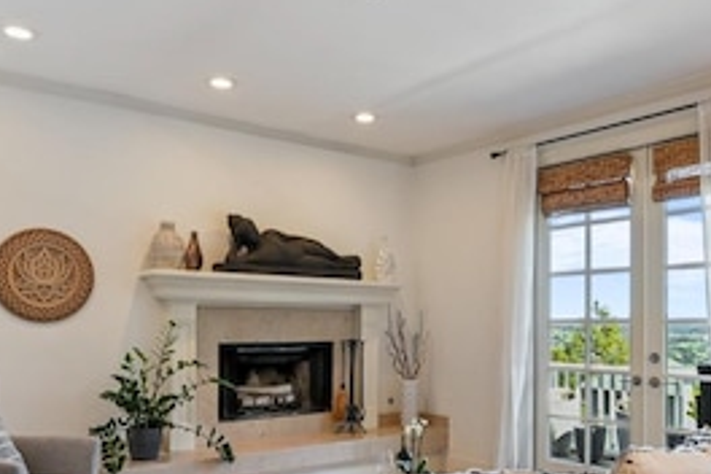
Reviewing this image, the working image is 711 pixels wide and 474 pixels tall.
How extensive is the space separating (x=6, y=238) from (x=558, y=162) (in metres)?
3.31

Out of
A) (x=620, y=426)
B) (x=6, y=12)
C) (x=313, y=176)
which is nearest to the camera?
(x=6, y=12)

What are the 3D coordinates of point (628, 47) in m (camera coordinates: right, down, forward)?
(1.34, -0.90, 3.48)

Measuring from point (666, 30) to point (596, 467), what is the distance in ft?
8.36

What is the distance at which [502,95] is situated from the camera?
4250 mm

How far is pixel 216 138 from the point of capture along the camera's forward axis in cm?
488

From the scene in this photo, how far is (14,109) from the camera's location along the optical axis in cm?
419

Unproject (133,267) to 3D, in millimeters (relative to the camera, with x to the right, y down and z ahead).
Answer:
(-1336, 220, 4469)

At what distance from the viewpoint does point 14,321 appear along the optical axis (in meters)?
4.04

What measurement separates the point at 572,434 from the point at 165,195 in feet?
9.91

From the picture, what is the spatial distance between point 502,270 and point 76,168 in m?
2.72

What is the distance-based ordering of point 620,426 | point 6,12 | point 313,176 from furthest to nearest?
point 313,176, point 620,426, point 6,12

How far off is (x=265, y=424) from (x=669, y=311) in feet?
8.94

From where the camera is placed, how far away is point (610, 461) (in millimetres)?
4182

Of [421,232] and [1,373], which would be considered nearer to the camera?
[1,373]

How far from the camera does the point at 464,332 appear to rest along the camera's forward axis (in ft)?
16.7

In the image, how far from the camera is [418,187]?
18.7ft

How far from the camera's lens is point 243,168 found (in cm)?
496

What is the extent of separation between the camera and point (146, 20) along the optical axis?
3.41 metres

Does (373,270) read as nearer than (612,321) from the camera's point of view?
No

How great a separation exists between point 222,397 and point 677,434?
2.86m

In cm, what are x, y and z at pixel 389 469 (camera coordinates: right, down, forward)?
(16, 108, 315)

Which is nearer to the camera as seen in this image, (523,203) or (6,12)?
(6,12)
